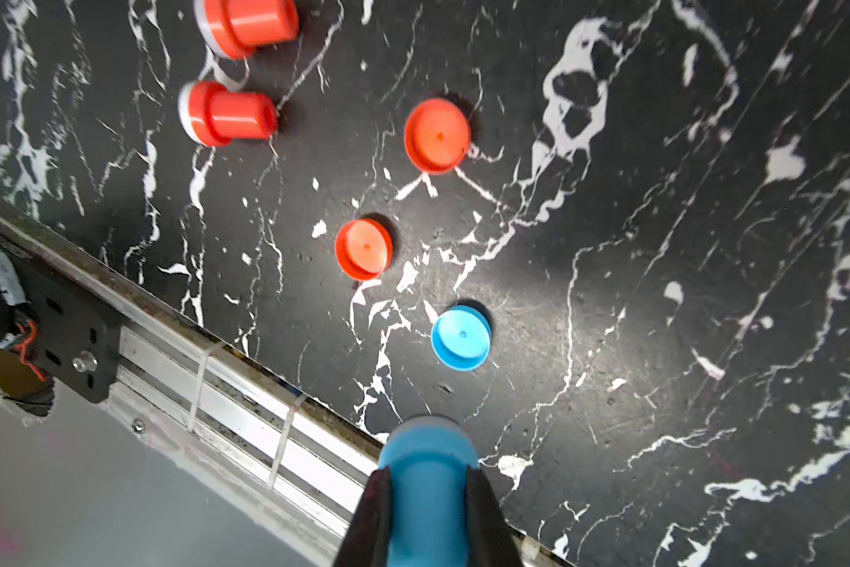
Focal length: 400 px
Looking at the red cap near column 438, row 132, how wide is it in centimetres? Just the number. 2.7
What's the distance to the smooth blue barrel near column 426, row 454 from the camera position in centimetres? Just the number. 9.2
